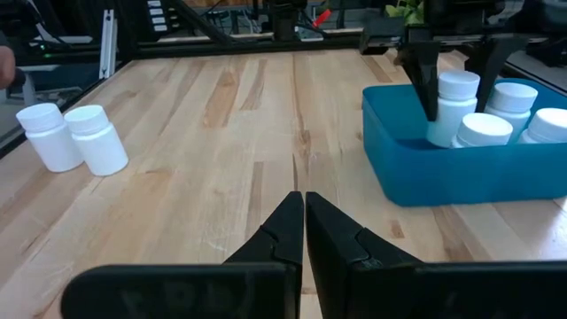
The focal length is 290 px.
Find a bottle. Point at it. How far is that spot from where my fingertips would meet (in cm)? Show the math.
Where the fingertips would meet: at (310, 206), depth ~ 10.9 cm
Bottle: at (40, 118), depth ~ 29.4 cm
Forward = object depth - fingertip depth = 29.4 - 10.9 = 18.5 cm
Right of the fingertips ~ -26.0 cm
Down from the fingertips ~ -5.8 cm
Distance = sqrt(forward**2 + right**2 + down**2) = sqrt(18.5**2 + (-26.0)**2 + (-5.8)**2) = 32.4 cm
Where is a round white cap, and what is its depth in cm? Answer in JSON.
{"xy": [459, 81], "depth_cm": 27.3}
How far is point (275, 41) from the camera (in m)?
0.667
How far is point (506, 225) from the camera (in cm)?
24.1
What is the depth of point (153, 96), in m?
0.498
